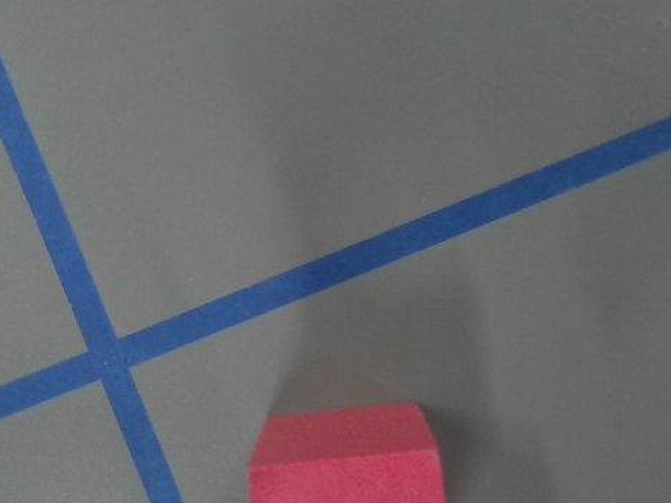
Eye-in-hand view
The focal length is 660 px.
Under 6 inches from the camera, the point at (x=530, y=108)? No
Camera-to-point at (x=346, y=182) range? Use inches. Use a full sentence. The distance from the camera to the point at (x=346, y=182) is 8.4 inches.
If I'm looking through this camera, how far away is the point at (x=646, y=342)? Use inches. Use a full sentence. Relative to the camera, the point at (x=646, y=342) sits at a depth of 8.5 inches.
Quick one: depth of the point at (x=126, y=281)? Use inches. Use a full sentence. The distance from the camera to the point at (x=126, y=281) comes out to 8.4 inches.
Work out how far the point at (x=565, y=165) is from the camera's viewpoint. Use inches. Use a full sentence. The distance from the camera to the point at (x=565, y=165) is 8.5 inches.
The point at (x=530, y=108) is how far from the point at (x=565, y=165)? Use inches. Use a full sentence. The distance from the point at (x=565, y=165) to the point at (x=530, y=108) is 0.9 inches.
